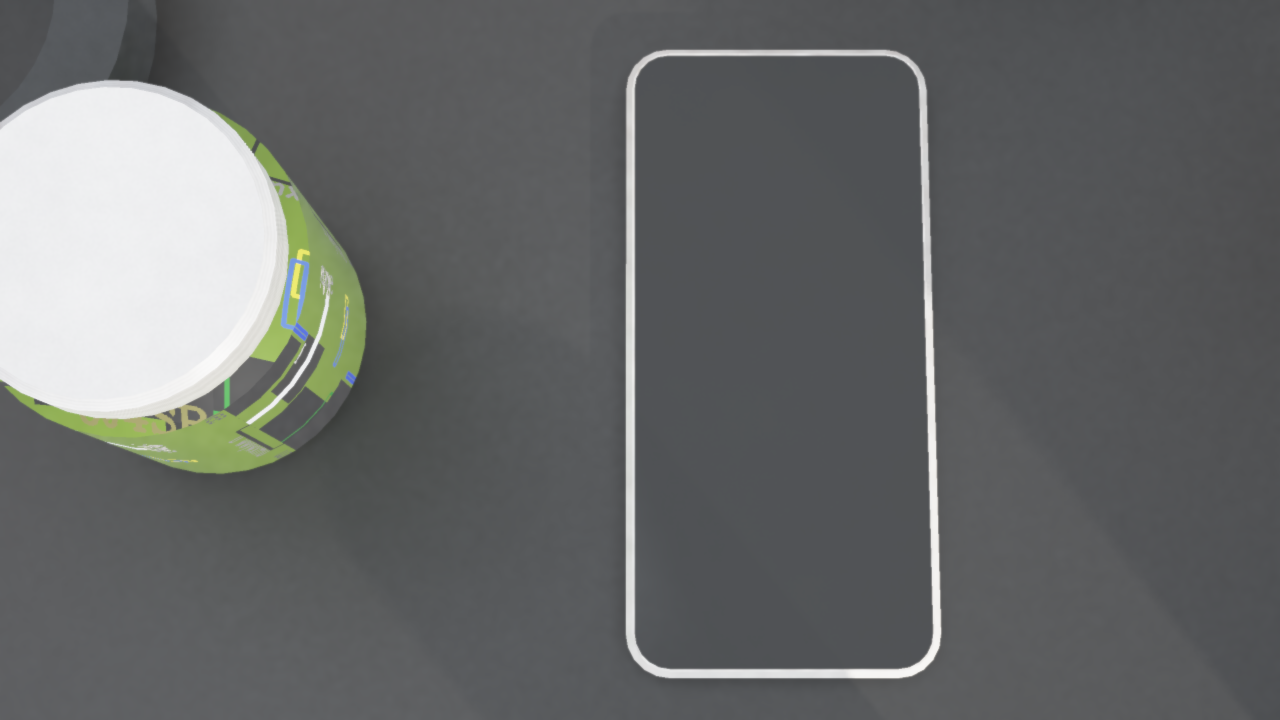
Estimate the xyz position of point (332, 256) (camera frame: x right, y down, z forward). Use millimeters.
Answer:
(-67, -22, 384)

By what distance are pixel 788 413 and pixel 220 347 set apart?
14.5cm

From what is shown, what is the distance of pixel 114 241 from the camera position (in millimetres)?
332

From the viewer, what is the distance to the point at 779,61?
1.420 feet

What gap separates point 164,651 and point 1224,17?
301mm

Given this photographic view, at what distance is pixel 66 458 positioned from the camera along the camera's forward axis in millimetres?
426

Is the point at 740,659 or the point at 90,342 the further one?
the point at 740,659

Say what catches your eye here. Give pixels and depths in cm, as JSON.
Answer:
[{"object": "jar", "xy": [168, 281], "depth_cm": 33.1}]

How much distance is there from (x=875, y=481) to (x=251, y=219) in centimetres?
16.2

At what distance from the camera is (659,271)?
1.392ft

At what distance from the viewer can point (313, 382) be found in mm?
386

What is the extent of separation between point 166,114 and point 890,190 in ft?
0.58

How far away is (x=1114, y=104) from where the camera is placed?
0.44 meters

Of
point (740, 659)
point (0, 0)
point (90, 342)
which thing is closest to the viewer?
point (90, 342)

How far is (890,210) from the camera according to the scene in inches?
16.80

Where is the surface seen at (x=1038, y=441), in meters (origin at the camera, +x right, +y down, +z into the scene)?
(0.096, 0.020, 0.426)

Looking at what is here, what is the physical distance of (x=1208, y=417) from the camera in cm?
42.7

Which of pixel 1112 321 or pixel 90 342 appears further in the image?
pixel 1112 321
